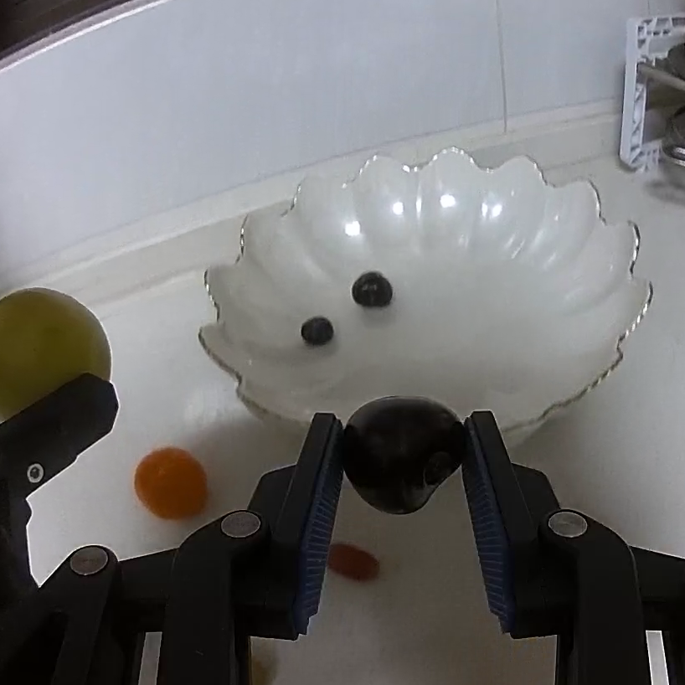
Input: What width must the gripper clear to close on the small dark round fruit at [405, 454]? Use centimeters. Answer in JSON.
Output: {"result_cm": 2.6}
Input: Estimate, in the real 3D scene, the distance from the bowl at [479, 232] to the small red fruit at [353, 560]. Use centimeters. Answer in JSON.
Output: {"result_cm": 26.7}
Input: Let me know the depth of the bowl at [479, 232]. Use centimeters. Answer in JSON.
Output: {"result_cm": 41.0}
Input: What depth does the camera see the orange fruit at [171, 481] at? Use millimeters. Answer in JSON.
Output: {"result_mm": 258}
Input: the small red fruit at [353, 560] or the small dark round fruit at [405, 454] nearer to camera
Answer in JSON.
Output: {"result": "small dark round fruit"}
